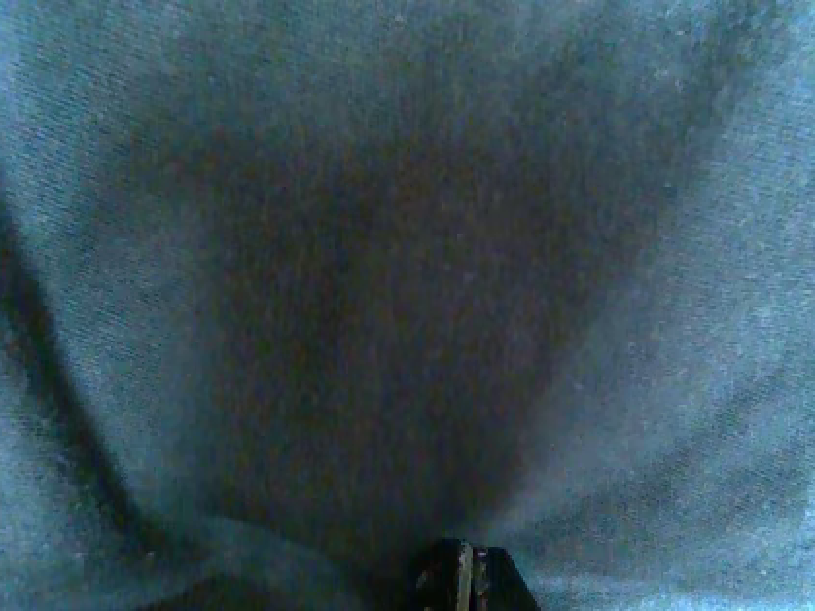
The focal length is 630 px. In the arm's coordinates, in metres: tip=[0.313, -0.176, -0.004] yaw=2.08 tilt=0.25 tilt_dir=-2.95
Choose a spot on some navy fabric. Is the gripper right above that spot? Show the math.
Navy fabric: pixel (592, 283)
Going straight down, the gripper lands at: (466, 558)
Offset right in the image: about 0.018 m
Offset up in the image: about 0.044 m
Image right, in the arm's axes = (cos(yaw), sin(yaw)) = (cos(2.08), sin(2.08)) = (-0.487, 0.873)
Image up, in the arm's axes = (-sin(yaw), cos(yaw)) = (-0.873, -0.487)
Move = offset right * image right + offset up * image up = 0.018 * (-0.487, 0.873) + 0.044 * (-0.873, -0.487) = (-0.047, -0.006) m
Goal = tip + move = (0.313, -0.176) + (-0.047, -0.006) = (0.266, -0.182) m
Distance to move = sqrt((-0.047)^2 + (-0.006)^2) = 0.047 m
Lined up (within 0.02 m)? 0.047 >= 0.02, so no
